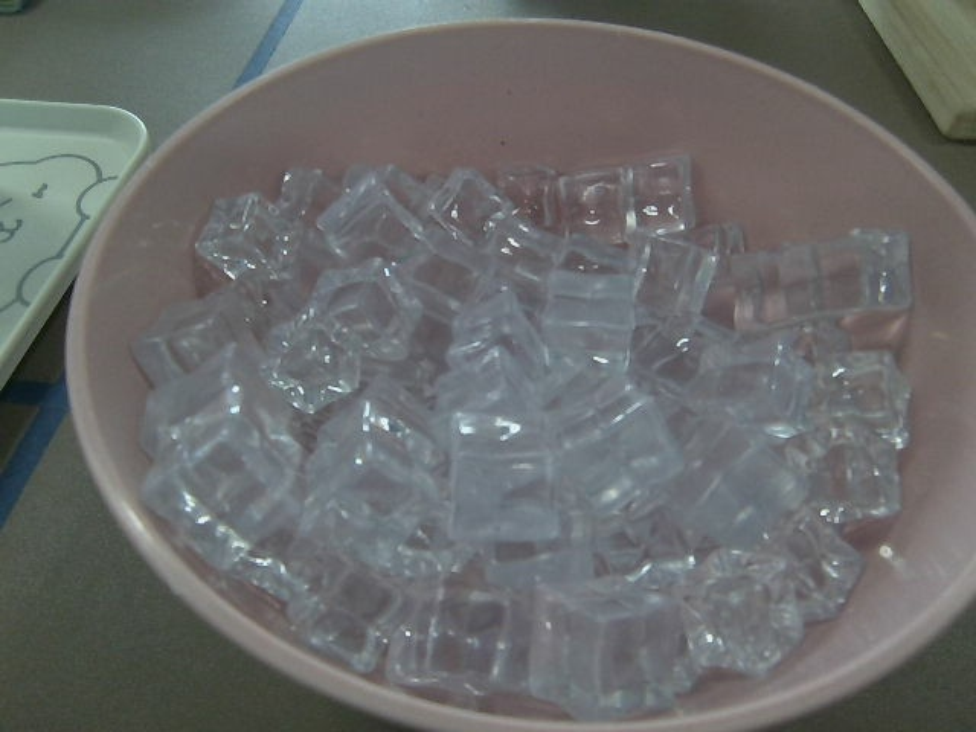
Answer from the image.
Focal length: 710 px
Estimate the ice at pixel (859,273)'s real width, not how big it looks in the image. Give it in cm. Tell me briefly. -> For the ice at pixel (859,273), the width is 2.0 centimetres.
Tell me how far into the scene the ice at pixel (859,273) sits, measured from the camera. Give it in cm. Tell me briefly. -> In this image, the depth of the ice at pixel (859,273) is roughly 18.2 centimetres.
